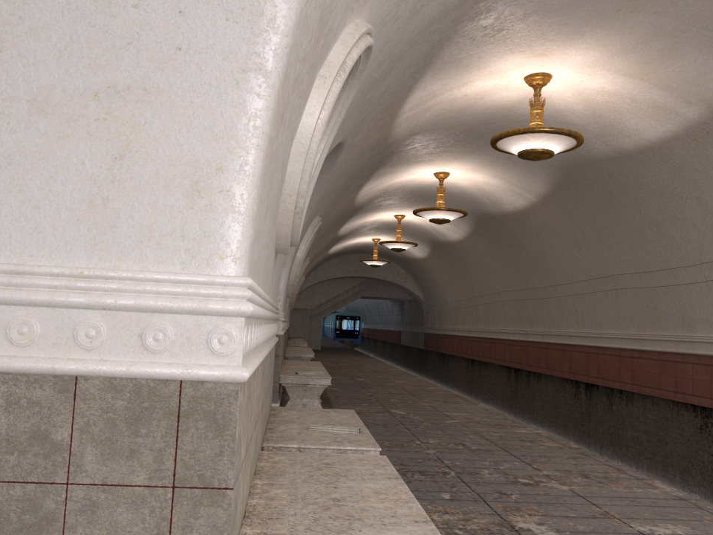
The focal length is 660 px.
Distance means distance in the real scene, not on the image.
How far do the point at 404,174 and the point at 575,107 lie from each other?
426 cm

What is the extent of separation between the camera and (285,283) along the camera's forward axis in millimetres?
7648

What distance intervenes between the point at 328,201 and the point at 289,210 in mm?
6461

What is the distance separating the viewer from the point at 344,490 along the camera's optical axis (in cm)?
248

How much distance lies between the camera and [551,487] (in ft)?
16.1

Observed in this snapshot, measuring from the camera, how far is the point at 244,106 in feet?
5.47

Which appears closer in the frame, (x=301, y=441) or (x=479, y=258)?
(x=301, y=441)

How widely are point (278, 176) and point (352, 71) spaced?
137 centimetres

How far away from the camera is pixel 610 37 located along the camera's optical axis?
6363 millimetres

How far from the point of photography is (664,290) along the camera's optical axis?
9.68m

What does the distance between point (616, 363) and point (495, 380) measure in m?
6.92

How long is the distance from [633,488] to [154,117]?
15.5 feet

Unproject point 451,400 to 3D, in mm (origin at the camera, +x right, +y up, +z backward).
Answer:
(1545, -2149, -10693)

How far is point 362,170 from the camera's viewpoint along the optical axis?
9.58 m

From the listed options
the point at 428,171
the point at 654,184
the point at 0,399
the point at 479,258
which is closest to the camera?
the point at 0,399

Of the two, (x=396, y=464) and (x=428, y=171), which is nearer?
(x=396, y=464)

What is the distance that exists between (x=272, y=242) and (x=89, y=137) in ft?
4.29

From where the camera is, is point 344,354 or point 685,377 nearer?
point 685,377

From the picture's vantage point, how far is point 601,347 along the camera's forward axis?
11.7 m

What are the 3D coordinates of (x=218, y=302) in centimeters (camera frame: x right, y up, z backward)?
(-34, -9, -162)

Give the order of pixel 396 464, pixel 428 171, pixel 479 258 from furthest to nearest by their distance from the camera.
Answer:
pixel 479 258
pixel 428 171
pixel 396 464

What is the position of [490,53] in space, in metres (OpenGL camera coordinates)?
(1.33, 2.12, -6.56)

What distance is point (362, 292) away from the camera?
1136 inches
